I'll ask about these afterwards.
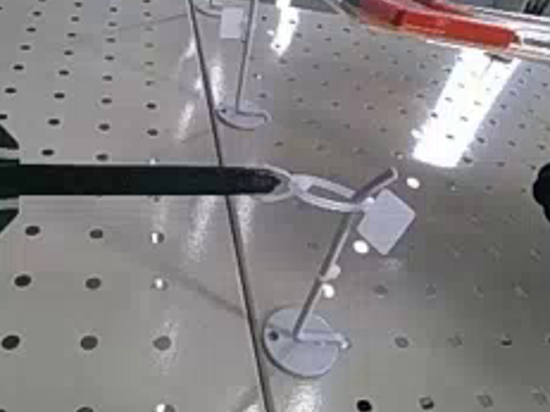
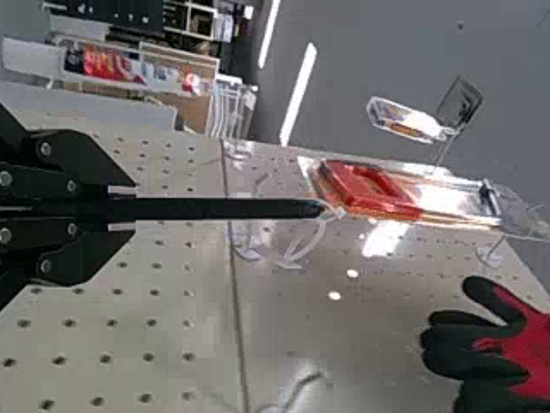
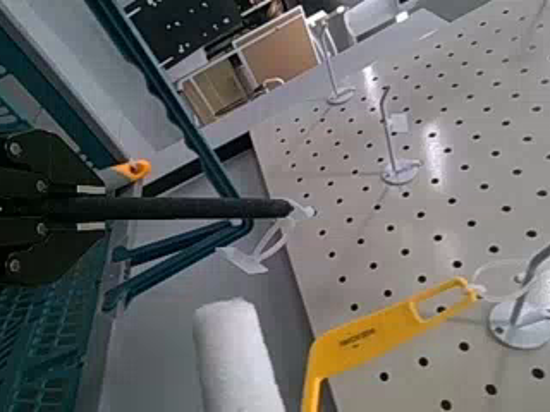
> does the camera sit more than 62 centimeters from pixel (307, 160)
No
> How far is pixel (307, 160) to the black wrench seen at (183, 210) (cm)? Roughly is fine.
32 centimeters
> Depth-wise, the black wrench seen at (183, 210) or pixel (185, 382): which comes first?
The black wrench seen at (183, 210)
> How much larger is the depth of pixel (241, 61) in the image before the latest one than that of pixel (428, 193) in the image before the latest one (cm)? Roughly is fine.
553 centimeters
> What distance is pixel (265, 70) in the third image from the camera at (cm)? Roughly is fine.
499 centimeters
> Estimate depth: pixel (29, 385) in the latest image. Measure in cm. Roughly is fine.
23 centimeters
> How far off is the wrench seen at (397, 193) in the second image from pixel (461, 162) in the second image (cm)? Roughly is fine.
160 centimeters
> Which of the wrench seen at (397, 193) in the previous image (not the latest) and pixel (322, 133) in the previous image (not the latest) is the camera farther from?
Pixel (322, 133) in the previous image (not the latest)
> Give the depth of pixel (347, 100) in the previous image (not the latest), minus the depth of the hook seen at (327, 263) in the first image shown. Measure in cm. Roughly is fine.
263 centimeters
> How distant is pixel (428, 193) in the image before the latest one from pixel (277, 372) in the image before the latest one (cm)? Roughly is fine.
23 centimeters
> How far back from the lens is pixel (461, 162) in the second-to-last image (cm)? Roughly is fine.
174 centimeters
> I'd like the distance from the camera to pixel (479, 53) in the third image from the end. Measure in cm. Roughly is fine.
57 centimeters
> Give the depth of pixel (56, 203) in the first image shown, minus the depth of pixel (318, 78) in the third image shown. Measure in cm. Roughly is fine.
-36 centimeters
